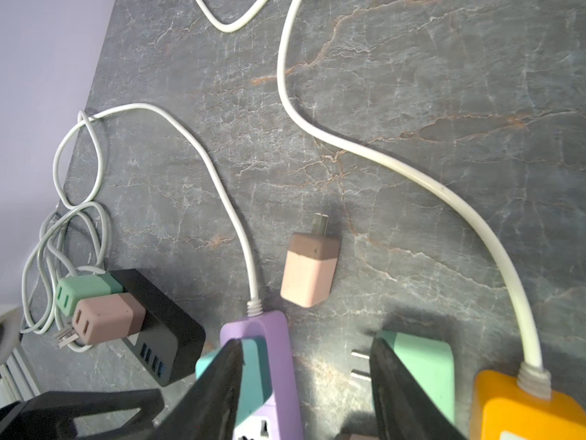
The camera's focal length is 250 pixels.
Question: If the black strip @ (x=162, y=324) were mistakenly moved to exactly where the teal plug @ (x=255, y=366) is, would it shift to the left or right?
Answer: right

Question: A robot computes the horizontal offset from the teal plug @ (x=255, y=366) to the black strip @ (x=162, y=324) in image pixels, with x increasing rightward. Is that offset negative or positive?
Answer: negative

